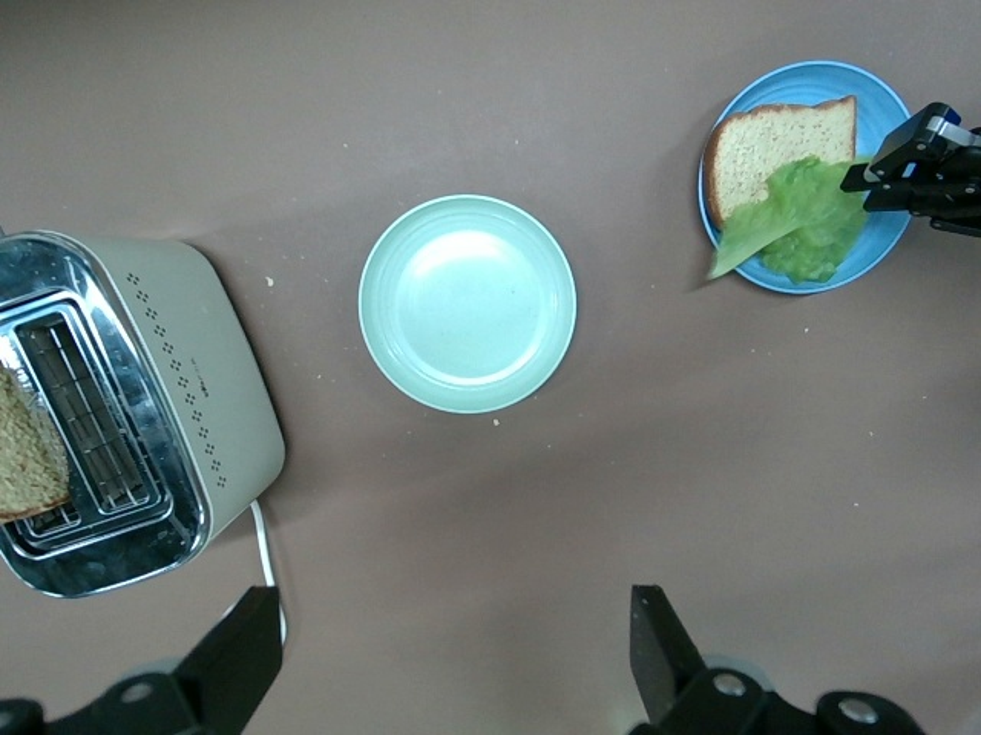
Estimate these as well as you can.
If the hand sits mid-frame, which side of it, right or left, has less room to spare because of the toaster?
Left.

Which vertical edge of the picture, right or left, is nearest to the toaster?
Left.

